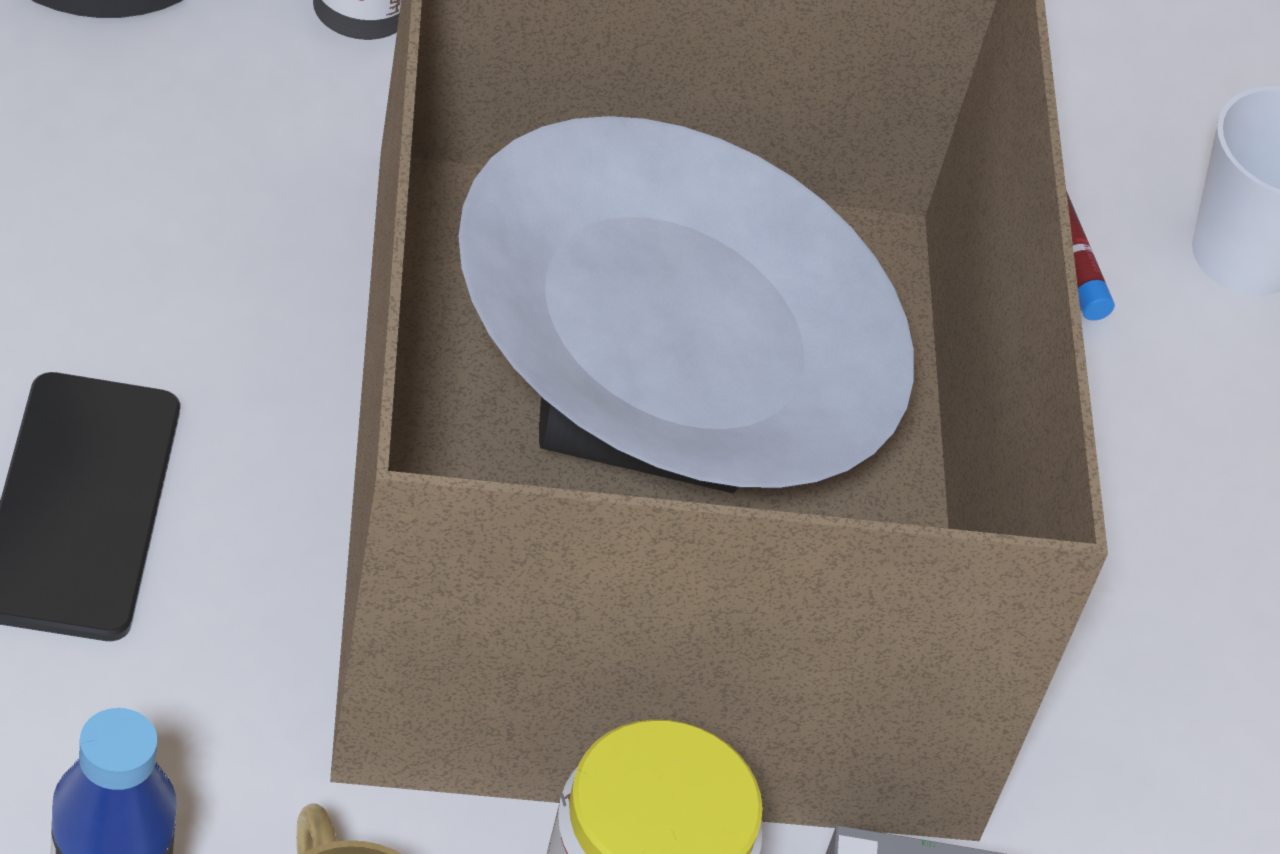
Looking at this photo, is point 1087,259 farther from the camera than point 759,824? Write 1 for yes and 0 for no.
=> 1
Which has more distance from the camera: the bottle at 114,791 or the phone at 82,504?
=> Measured from the camera, the farther of the phone at 82,504 and the bottle at 114,791 is the phone.
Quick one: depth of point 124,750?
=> From where the picture was taken, point 124,750 is about 1.24 meters away.
